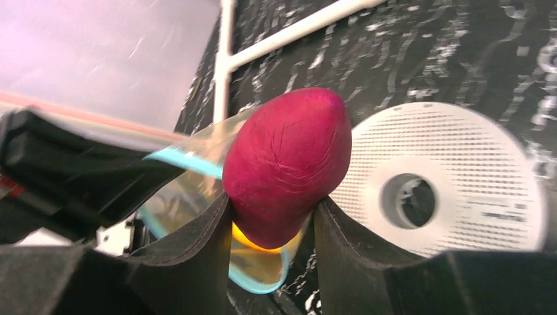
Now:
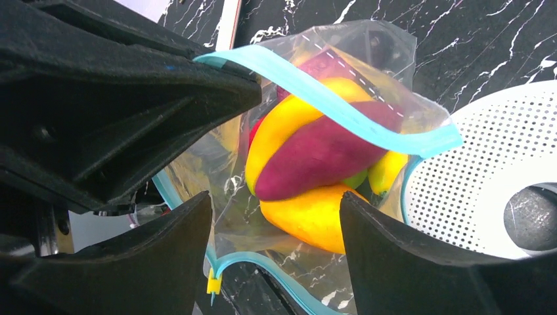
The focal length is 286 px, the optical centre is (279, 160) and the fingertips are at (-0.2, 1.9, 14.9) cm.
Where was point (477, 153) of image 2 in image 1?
[361, 160]
